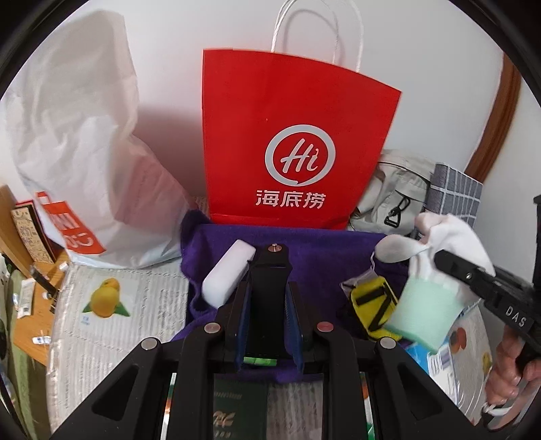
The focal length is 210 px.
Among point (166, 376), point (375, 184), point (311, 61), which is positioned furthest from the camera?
point (375, 184)

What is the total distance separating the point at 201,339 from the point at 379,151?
279 mm

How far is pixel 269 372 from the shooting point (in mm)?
185

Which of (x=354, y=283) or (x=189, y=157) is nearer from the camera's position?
(x=354, y=283)

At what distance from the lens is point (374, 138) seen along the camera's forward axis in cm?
21.4

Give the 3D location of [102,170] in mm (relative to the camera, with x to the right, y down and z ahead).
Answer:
(-139, -54, 128)

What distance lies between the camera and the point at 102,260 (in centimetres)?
21.4

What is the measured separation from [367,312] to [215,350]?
25.2cm

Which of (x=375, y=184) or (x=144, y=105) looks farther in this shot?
(x=375, y=184)

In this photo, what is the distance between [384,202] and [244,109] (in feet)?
0.921

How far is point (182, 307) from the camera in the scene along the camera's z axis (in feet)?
0.819

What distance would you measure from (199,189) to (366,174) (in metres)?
0.285

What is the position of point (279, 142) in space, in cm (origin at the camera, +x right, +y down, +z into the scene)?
(1.3, -10.2, 21.3)

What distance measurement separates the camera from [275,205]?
0.285 metres

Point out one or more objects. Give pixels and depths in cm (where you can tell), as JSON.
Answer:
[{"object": "white foam block", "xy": [228, 274], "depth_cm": 23.0}, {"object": "dark green box", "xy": [237, 406], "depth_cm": 13.7}, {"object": "white plastic shopping bag", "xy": [84, 152]}, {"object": "beige backpack", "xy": [395, 190], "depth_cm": 30.3}, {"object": "fruit-print bedsheet", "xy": [128, 304], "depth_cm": 23.2}, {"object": "blue box", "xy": [436, 359]}]

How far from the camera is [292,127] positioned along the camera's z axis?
7.90 inches

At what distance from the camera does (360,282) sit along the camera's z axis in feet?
0.980

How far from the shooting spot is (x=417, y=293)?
0.146 meters
